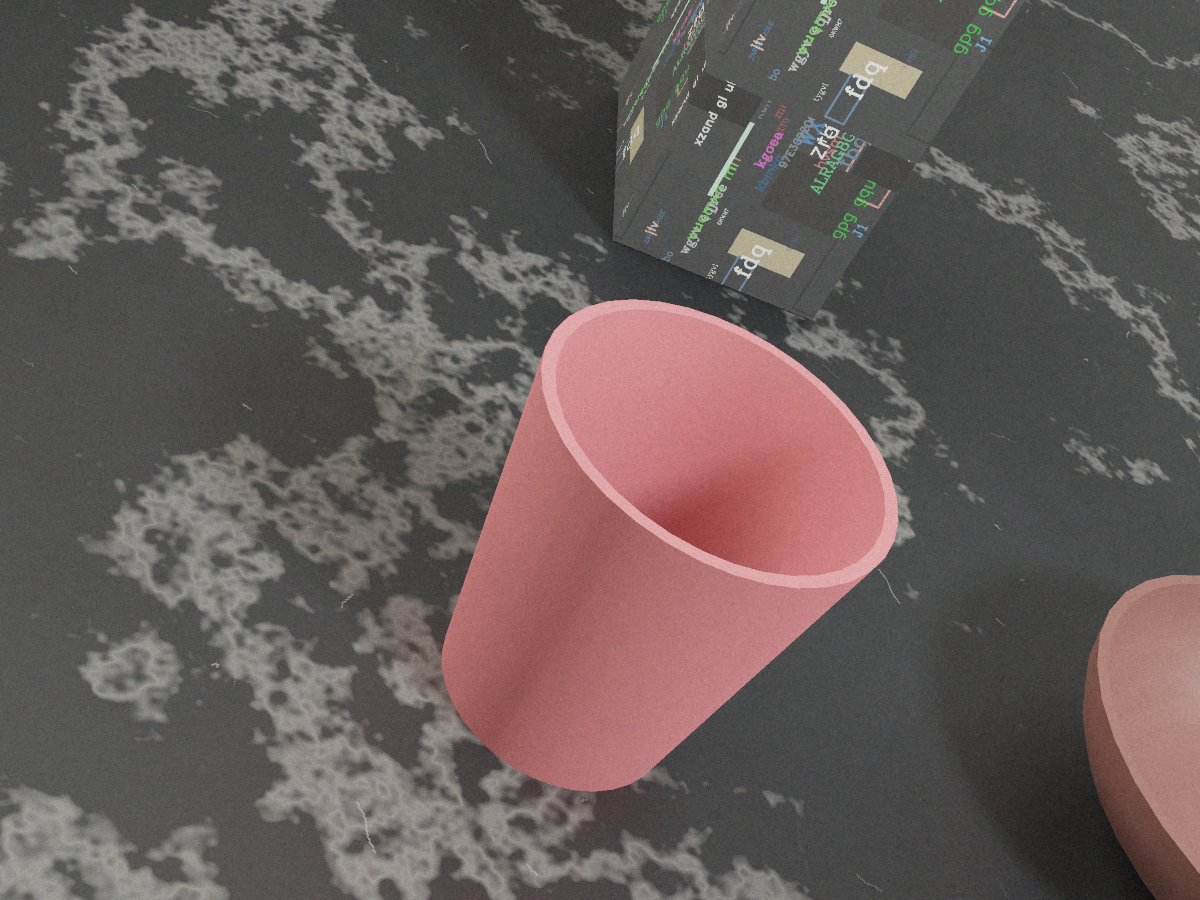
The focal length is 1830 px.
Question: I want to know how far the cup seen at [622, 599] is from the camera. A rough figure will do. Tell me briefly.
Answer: Somewhere near 34 cm.

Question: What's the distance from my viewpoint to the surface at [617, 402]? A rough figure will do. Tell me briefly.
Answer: Depth: 39 cm.

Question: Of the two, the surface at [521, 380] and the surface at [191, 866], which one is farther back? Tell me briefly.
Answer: The surface at [521, 380], I'd say.

